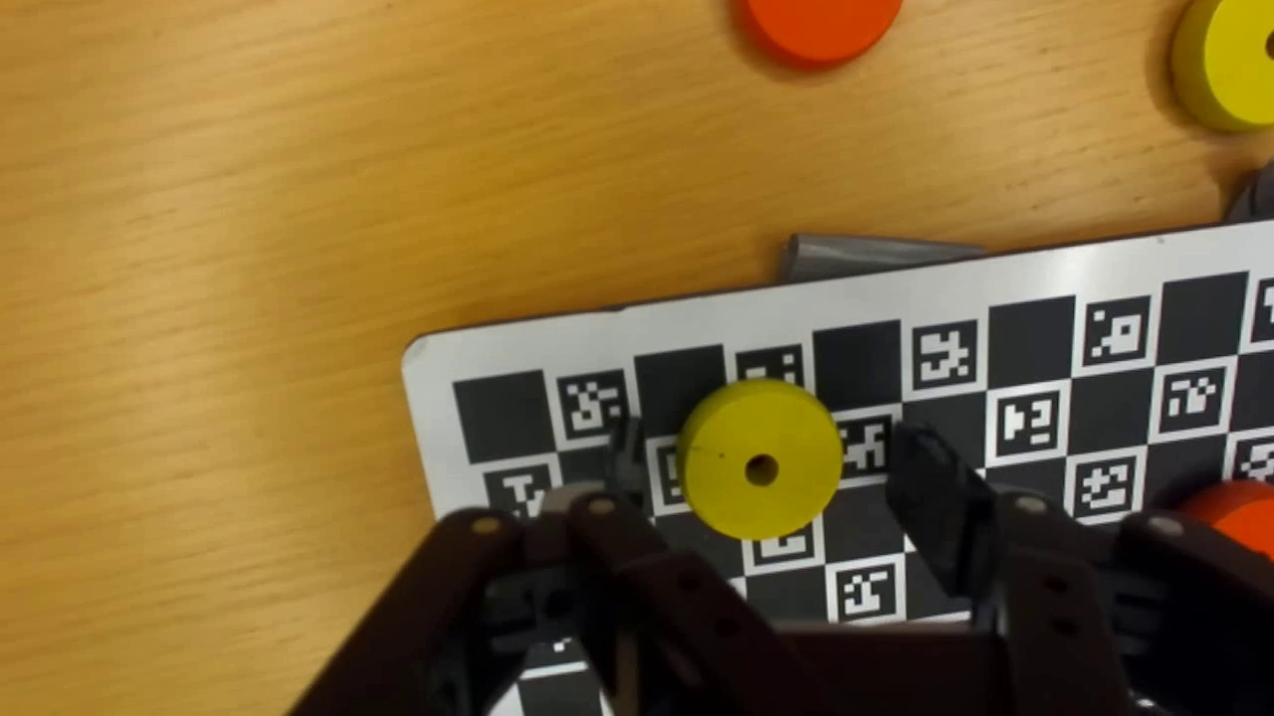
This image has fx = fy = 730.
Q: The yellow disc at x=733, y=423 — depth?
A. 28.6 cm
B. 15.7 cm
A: B
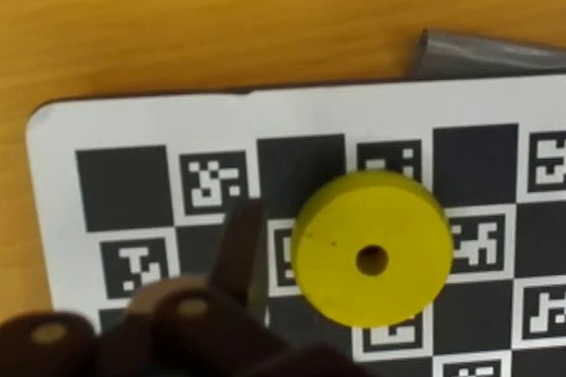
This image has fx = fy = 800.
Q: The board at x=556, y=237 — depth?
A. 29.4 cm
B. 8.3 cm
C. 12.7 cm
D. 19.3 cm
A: D
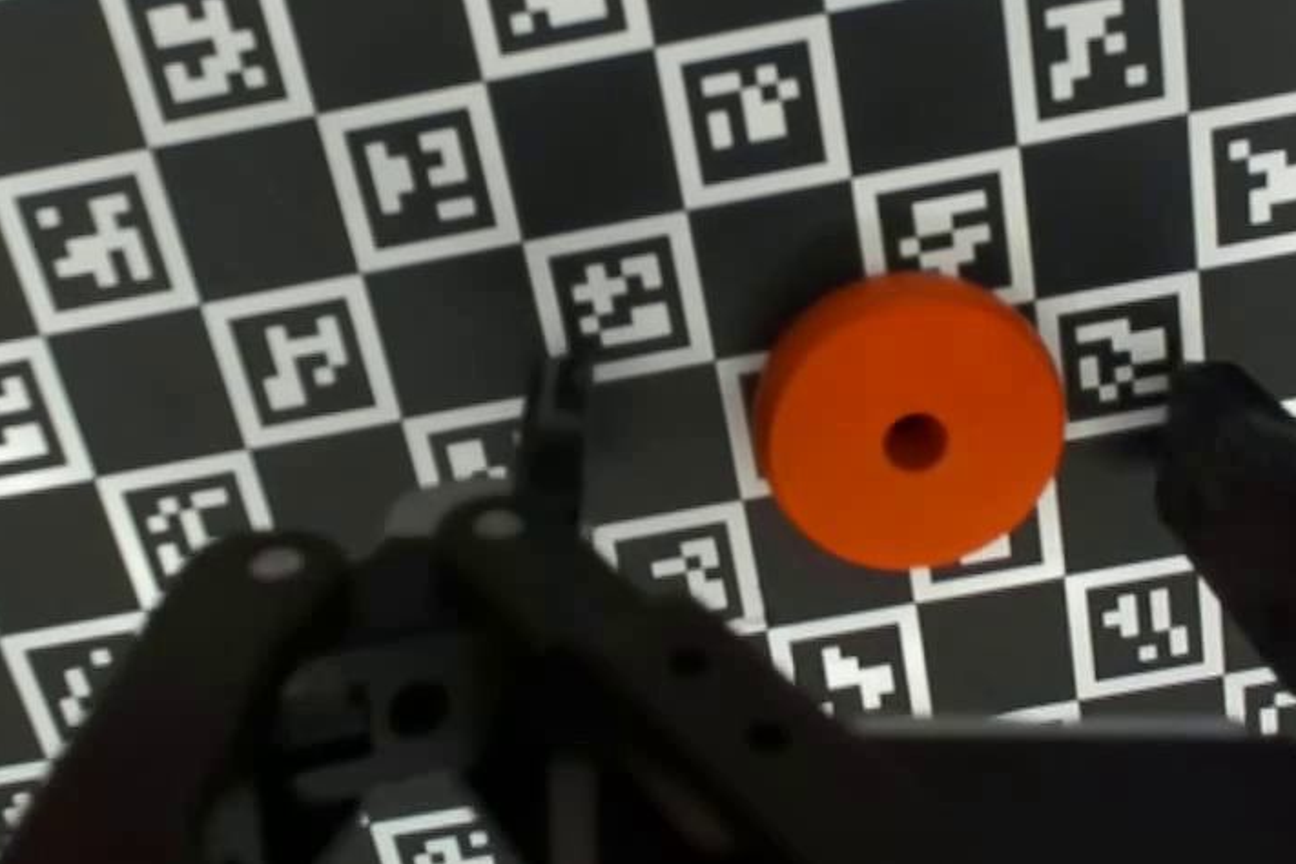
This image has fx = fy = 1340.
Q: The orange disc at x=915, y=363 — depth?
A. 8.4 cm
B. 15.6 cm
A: B
